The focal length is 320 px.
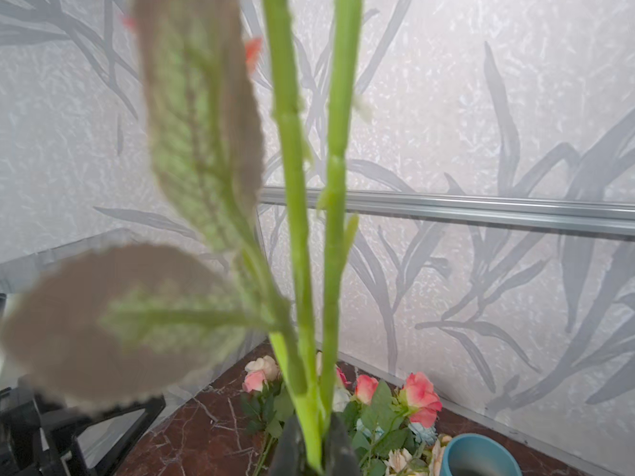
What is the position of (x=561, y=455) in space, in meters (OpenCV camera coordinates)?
(0.402, 0.337, 0.536)

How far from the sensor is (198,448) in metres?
0.62

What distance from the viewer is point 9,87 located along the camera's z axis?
50.7 cm

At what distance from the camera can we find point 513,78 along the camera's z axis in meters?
0.44

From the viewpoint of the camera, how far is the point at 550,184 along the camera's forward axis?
0.45 metres

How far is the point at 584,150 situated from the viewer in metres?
0.42

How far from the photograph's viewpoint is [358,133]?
611mm

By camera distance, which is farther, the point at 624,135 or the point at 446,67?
the point at 446,67

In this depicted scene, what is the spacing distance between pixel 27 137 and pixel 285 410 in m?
0.64

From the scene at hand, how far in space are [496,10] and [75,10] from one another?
0.67 m

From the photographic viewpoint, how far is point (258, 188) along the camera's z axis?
0.07 meters

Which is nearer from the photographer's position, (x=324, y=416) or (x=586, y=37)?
(x=324, y=416)

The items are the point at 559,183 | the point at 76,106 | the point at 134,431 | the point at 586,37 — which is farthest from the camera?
the point at 76,106

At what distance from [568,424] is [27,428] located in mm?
712

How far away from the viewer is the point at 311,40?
0.61 metres

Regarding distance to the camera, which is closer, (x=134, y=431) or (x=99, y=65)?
(x=134, y=431)

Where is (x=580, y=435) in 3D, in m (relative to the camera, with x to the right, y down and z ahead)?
(0.427, 0.301, 0.529)

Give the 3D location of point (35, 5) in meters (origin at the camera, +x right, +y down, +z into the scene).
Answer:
(-0.459, -0.354, 0.520)

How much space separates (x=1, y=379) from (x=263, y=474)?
482 mm

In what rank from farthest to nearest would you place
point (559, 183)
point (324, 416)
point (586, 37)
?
point (559, 183)
point (586, 37)
point (324, 416)

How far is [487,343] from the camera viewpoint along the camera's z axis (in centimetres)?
58.4

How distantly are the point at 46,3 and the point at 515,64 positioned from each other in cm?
72.9

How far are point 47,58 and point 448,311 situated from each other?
82.0cm
